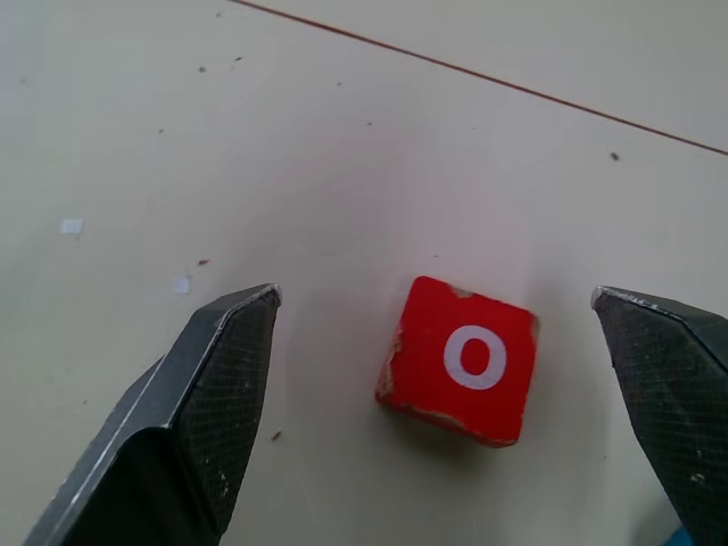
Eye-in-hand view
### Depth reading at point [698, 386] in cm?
6.9 cm

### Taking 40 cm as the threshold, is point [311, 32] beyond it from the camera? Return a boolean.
false

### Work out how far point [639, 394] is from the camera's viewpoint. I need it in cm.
8.3 cm

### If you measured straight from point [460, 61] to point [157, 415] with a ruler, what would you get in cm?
15.4 cm

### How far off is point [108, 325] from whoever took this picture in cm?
10.8 cm

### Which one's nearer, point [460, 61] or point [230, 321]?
point [230, 321]

